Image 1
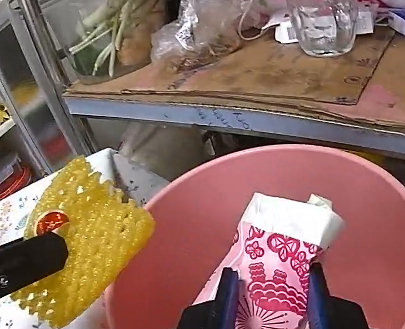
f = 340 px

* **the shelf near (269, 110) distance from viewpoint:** 12.5 inches
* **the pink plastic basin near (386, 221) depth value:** 8.8 inches
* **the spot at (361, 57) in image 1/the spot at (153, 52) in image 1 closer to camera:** the spot at (361, 57) in image 1
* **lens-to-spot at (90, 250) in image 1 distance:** 6.0 inches
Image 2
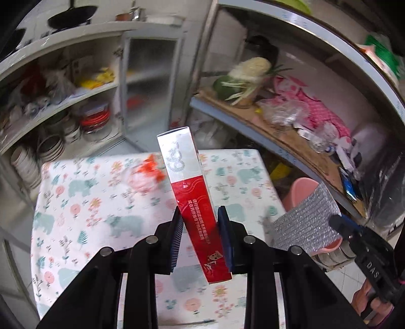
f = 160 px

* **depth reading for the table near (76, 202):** 8.0 inches
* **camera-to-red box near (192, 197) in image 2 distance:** 4.3 inches
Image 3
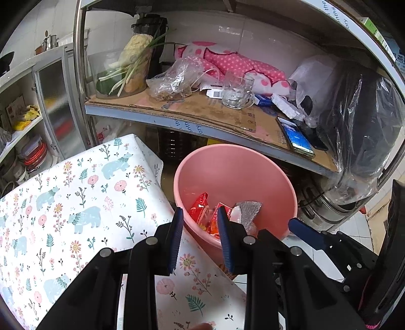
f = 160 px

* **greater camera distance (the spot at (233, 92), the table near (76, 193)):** the spot at (233, 92)
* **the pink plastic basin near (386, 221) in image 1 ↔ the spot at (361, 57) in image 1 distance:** 7.5 inches
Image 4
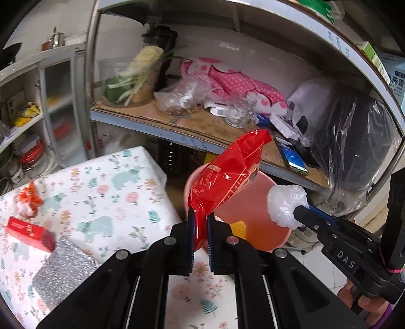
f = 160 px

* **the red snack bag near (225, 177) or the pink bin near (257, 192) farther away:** the pink bin
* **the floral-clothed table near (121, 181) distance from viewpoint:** 10.1 inches
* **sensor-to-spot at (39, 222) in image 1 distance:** 6.0 inches
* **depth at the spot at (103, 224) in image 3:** 7.3 inches
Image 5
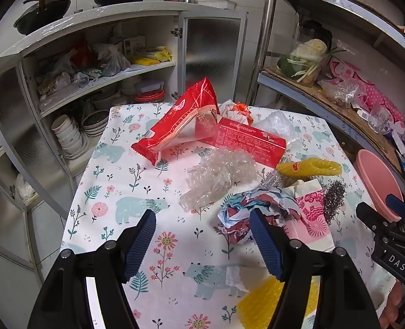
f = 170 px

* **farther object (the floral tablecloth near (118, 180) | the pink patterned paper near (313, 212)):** the floral tablecloth
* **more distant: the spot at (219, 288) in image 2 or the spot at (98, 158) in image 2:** the spot at (98, 158) in image 2
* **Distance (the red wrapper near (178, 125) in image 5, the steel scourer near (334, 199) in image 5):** 8.1 inches
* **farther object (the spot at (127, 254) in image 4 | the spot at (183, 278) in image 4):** the spot at (183, 278) in image 4
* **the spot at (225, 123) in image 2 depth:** 19.5 inches
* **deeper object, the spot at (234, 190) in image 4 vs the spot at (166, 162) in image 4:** the spot at (166, 162) in image 4
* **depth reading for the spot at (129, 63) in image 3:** 12.8 inches
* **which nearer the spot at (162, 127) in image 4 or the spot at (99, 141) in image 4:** the spot at (162, 127) in image 4
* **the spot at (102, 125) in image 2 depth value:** 30.7 inches
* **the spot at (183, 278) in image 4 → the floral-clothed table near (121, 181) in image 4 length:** 7.6 inches
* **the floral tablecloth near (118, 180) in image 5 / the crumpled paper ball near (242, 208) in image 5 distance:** 6.4 inches
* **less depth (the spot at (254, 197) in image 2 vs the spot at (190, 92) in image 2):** the spot at (254, 197) in image 2
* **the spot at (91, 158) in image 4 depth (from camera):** 22.0 inches
